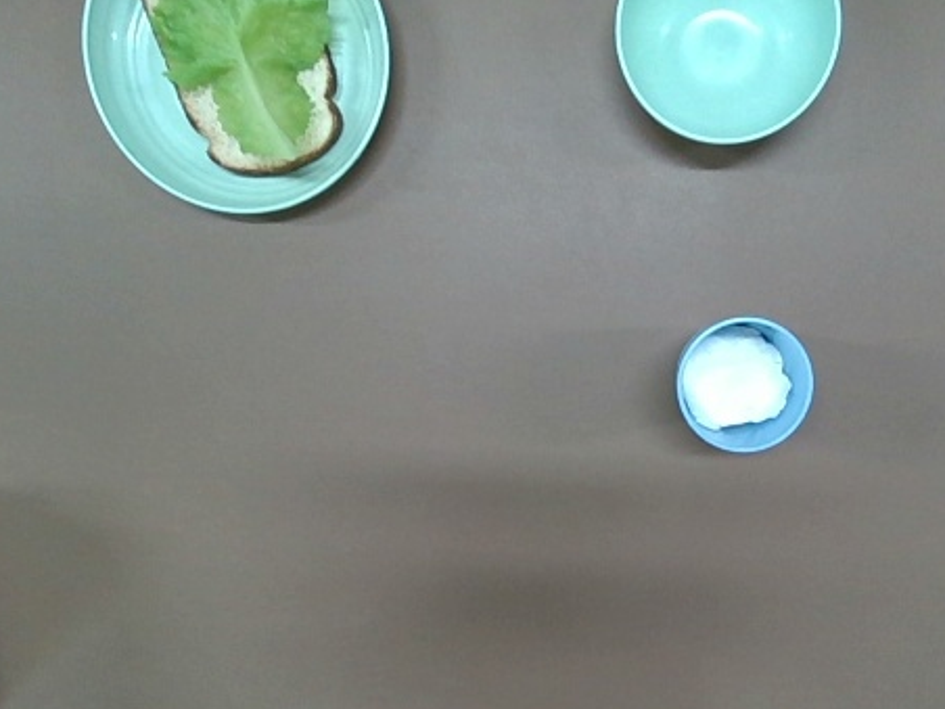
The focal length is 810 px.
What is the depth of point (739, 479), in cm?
58.6
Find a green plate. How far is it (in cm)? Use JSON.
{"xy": [134, 97], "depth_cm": 54.1}
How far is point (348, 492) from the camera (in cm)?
59.3
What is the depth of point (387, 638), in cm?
61.1
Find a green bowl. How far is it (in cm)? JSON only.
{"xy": [730, 7], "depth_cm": 52.3}
